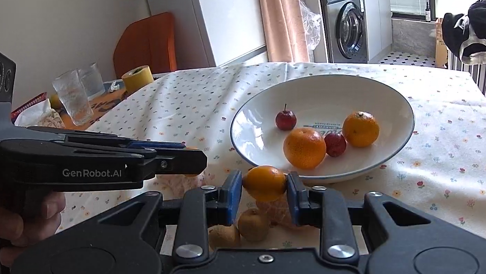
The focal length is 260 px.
Q: If the image were flipped top to bottom before planning, on which side, right or left, would the white bowl at (320, 102) appear?
A: right
Q: Scrolling through this picture from its lower end, which of the small red fruit at (336, 144) or the yellow roll at (139, 76) do you come across first?
A: the small red fruit
Q: If I put my fingers on the right side of the yellow roll at (139, 76), from the camera's view, are they between the yellow roll at (139, 76) and the small red fruit at (336, 144)?
A: yes
Q: If a scanner read this picture from top to bottom, which of the yellow roll at (139, 76) or the small red fruit at (336, 144) would get scanned first?
A: the yellow roll
Q: Subtracting the camera distance of the yellow roll at (139, 76) from that of the orange at (303, 144), is the result negative or positive?
A: negative
Q: If the robot pushed the small red fruit at (336, 144) sideways toward the yellow roll at (139, 76), would it push to the left or right, as seen by the camera?
A: left
